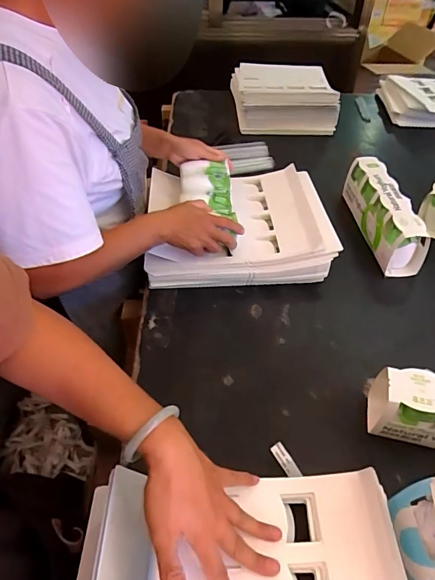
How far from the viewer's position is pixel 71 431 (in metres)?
1.359

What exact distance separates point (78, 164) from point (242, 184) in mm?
414

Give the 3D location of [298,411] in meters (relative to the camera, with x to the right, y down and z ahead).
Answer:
(0.114, 0.169, 0.569)

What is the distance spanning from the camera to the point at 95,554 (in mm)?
434

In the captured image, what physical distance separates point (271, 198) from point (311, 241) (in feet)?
0.549

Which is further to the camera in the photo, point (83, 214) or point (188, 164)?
point (188, 164)

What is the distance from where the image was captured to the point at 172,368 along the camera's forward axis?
0.604 m

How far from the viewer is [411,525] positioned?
0.424 meters

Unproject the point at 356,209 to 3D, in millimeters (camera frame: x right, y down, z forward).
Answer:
(291, -168, 832)

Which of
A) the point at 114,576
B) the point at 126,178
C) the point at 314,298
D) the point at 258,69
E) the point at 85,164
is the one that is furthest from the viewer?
the point at 258,69

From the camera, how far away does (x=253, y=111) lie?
106.8 centimetres

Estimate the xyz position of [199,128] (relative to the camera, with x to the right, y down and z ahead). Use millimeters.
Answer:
(-50, -456, 1128)

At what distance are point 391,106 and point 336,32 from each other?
0.620 m

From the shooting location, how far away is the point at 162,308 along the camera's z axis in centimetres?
68.5

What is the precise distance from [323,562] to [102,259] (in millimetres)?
441

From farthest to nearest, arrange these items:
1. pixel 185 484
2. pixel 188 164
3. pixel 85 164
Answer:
pixel 188 164 → pixel 85 164 → pixel 185 484

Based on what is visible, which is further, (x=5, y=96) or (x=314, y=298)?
(x=314, y=298)

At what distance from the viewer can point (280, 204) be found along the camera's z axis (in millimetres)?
793

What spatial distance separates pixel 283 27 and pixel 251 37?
14.4cm

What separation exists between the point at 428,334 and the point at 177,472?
0.479m

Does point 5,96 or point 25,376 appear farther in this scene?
point 5,96

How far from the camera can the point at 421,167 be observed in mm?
1043

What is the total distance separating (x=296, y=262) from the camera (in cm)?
69.0
